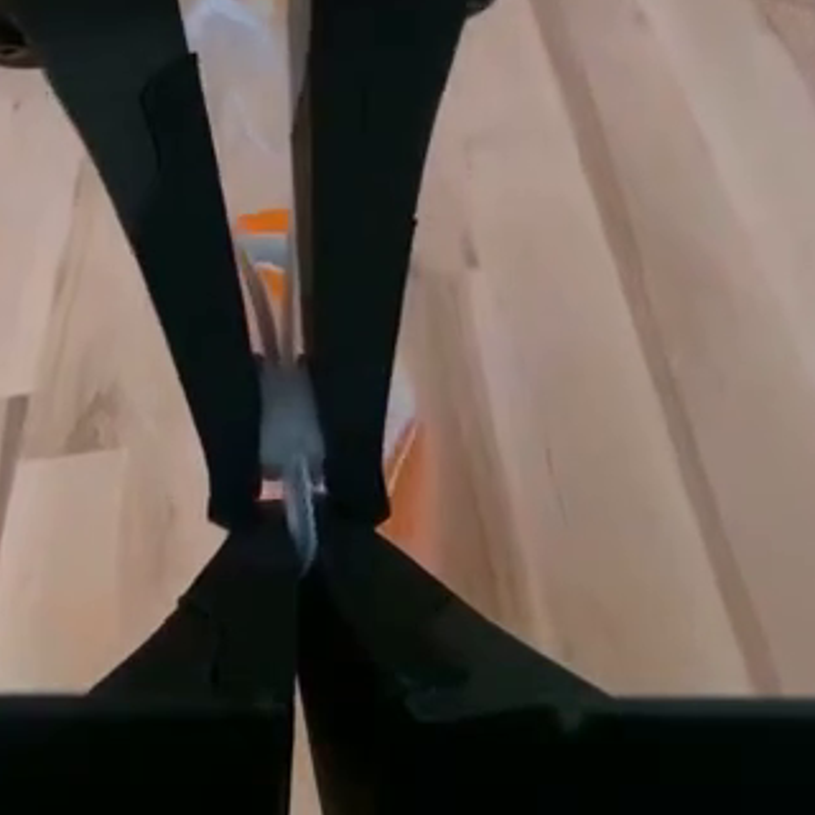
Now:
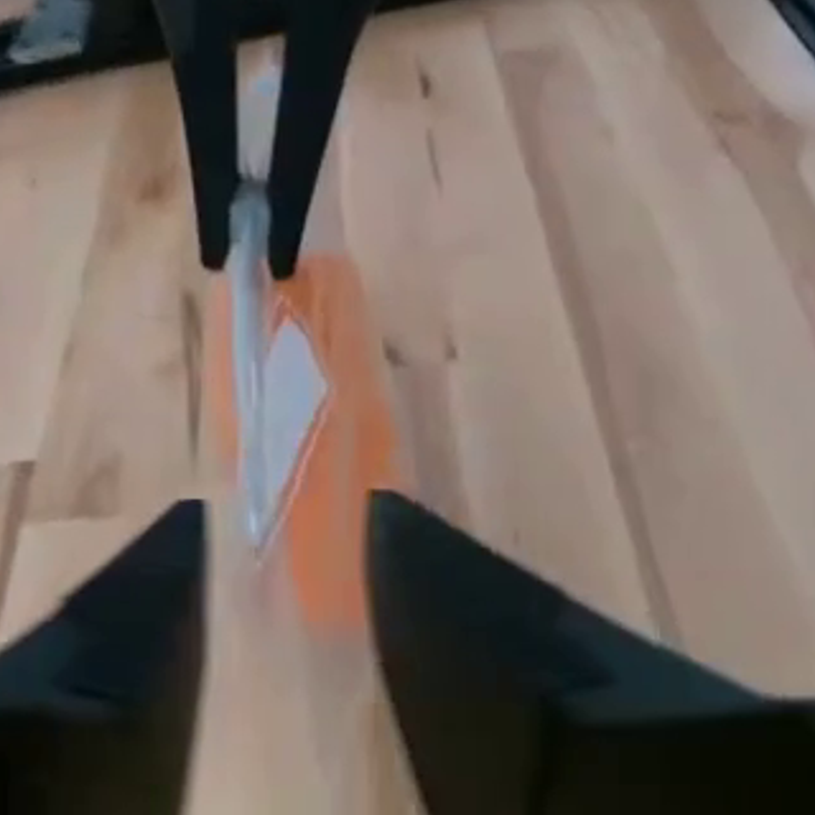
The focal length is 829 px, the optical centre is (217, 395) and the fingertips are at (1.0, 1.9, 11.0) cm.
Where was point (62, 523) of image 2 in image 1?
[60, 458]
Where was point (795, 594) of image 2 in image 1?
out of view
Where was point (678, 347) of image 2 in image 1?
[723, 243]
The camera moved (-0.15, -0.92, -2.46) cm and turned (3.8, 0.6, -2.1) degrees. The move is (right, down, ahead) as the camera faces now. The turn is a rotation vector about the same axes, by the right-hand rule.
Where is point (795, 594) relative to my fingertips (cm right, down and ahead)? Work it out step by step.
Same point in image 1: out of view, so can't triangulate
Depth by eye: about 24.9 cm
Right of the camera: about 17.6 cm
Down from the camera: about 6.1 cm
From the fingertips = (right, down, depth) - fingertips = (17.6, 6.1, 24.9) - (1.0, 1.9, 11.0) = (16.6, 4.2, 13.9) cm
Between the fingers? no
